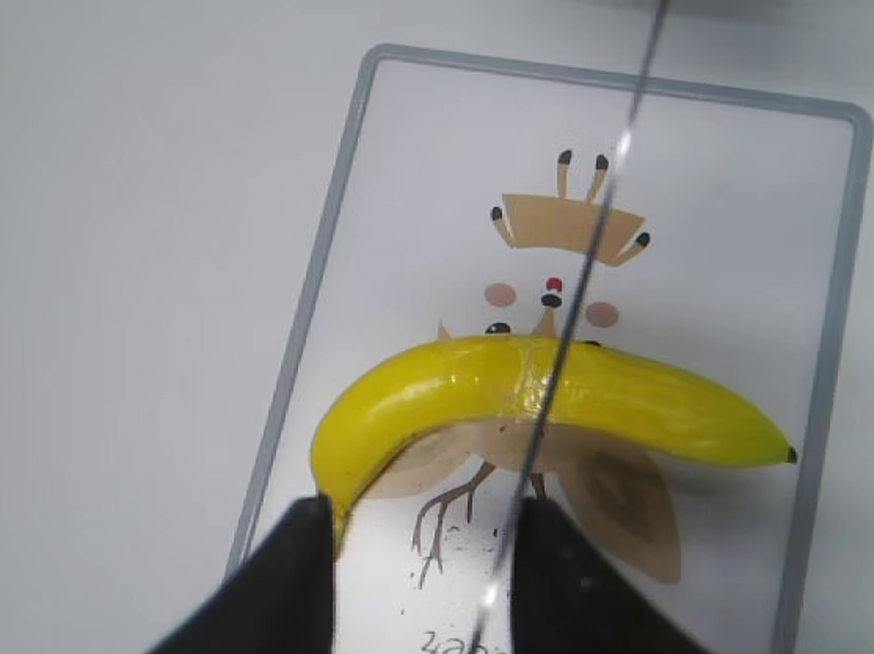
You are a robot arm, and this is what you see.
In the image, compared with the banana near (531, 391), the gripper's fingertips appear lower.
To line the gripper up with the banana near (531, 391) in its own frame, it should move 0.044 m to the right and 0.043 m down.
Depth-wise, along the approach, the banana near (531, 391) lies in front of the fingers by 0.168 m.
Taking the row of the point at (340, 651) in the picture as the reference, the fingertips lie above it.
